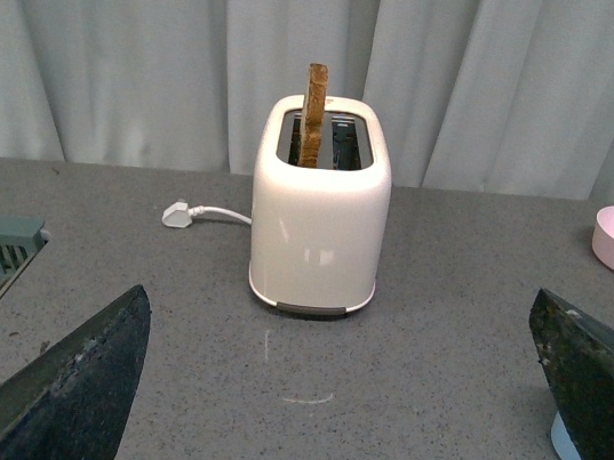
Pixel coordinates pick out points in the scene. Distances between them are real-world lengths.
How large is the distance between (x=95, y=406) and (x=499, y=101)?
676mm

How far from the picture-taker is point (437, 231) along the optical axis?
63.9cm

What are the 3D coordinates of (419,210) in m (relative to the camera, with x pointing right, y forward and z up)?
(0.166, 0.681, 0.029)

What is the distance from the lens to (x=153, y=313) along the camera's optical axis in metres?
0.477

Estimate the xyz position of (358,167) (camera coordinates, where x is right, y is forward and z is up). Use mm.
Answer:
(50, 445, 61)

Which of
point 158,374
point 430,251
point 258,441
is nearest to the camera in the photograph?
point 258,441

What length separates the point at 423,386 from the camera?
1.400 ft

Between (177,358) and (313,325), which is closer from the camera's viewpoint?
(177,358)

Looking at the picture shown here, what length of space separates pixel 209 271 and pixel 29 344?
0.642 feet

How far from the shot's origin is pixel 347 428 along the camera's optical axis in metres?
0.387

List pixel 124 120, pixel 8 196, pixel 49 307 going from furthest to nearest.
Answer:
pixel 124 120, pixel 8 196, pixel 49 307

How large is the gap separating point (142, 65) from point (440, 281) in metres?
0.510

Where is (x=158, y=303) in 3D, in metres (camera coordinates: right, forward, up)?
(-0.160, 0.489, -0.079)

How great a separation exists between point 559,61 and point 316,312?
18.86 inches

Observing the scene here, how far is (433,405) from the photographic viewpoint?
16.17 inches

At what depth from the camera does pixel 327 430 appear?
384 mm

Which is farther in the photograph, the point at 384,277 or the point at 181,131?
the point at 181,131

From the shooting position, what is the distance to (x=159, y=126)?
0.706 m

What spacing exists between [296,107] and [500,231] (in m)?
0.343

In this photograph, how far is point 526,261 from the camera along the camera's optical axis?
1.955 ft

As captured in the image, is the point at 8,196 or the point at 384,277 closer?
the point at 384,277

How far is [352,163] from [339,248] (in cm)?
10.4

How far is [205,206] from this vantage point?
650mm
